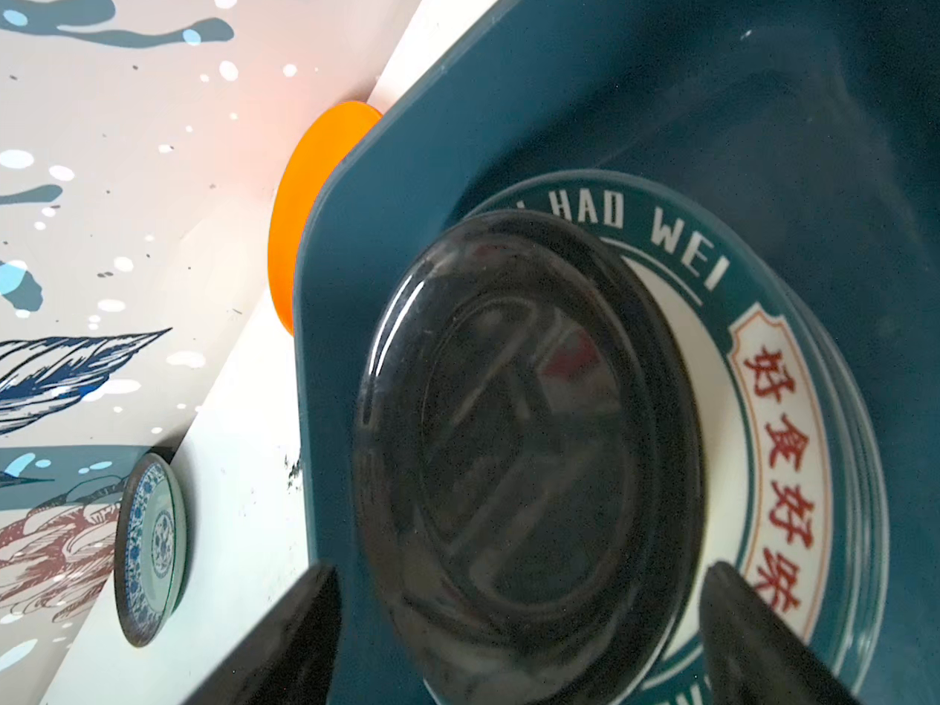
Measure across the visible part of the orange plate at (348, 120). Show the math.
Real span ≈ 14.1 cm
Edges: (271, 296), (350, 102)
Span in the image = √((350 − 271)² + (296 − 102)²) = 209 px
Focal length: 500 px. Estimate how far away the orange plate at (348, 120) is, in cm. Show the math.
Depth = focal length × real span / span in the image = 500 × 14.1 / 209 = 33.7 cm
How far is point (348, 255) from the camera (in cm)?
24.0
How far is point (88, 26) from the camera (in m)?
0.27
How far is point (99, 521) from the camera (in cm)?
51.5
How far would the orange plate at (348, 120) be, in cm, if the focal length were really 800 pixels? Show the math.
Depth = focal length × real span / span in the image = 800 × 14.1 / 209 = 54.0 cm
